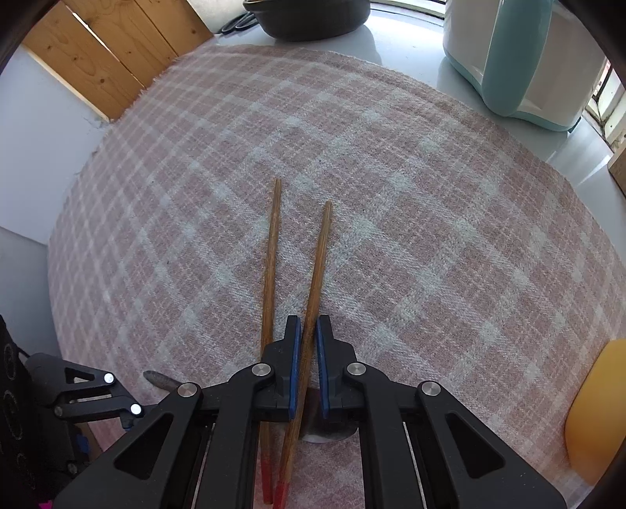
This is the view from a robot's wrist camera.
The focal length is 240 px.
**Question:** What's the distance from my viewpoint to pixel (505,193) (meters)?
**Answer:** 0.115 m

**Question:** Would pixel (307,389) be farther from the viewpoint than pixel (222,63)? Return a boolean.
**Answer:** false

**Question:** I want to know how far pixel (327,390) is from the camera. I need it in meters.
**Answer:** 0.072 m

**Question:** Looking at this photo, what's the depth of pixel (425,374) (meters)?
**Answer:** 0.107 m

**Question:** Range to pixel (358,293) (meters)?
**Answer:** 0.126 m

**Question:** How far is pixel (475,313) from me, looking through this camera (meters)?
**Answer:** 0.107 m

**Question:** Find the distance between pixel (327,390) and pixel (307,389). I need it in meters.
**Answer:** 0.053 m

